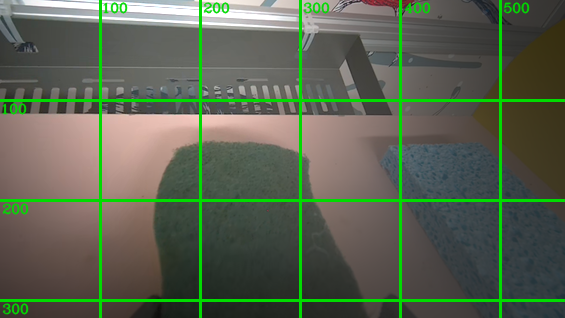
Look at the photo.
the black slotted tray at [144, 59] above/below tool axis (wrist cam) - up 0.9 in
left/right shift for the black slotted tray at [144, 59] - left 5.1 in
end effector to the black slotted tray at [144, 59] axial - 9.6 in
